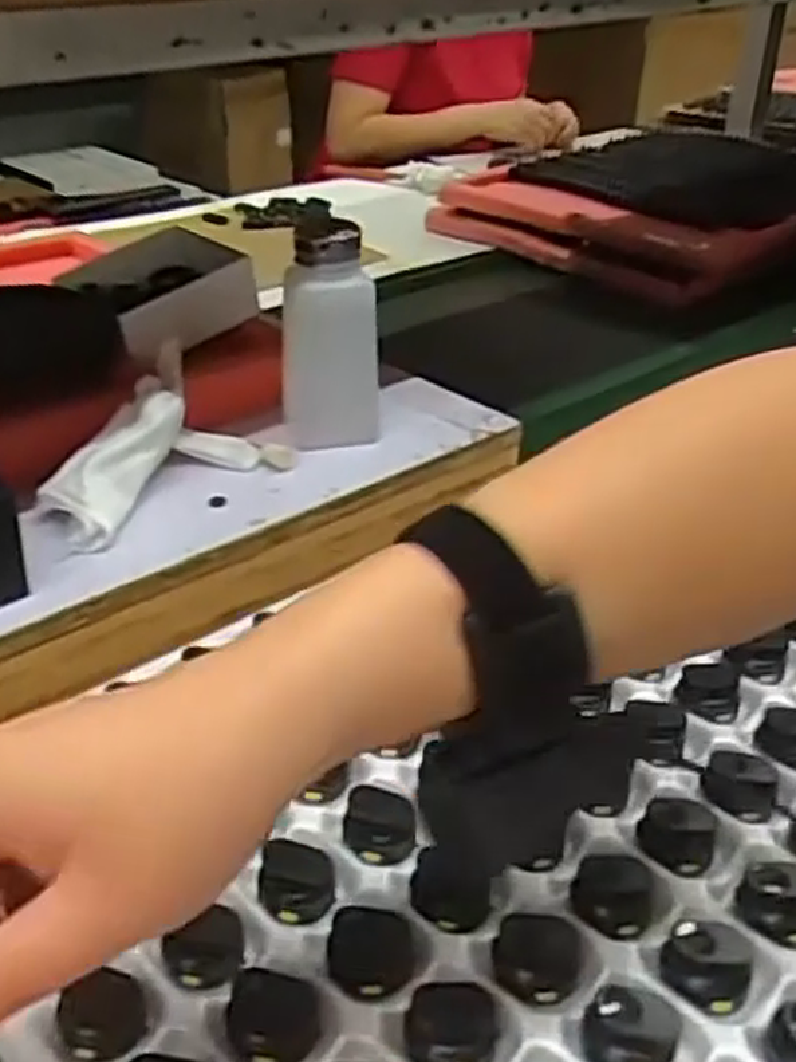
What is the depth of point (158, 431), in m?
0.59
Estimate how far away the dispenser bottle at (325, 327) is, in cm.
65.6
